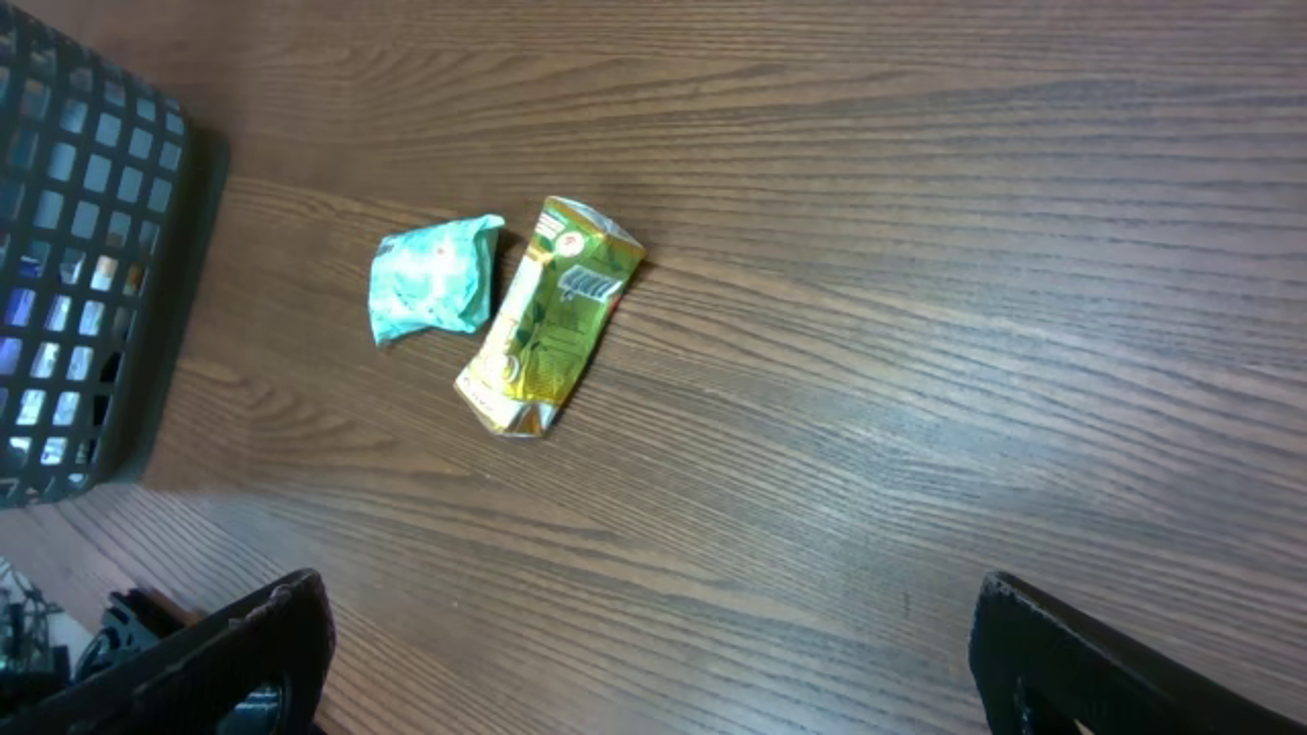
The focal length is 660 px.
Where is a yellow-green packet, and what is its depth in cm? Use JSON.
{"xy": [519, 376], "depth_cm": 36.7}
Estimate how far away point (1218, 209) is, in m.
0.282
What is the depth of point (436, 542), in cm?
43.6
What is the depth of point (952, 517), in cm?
30.9
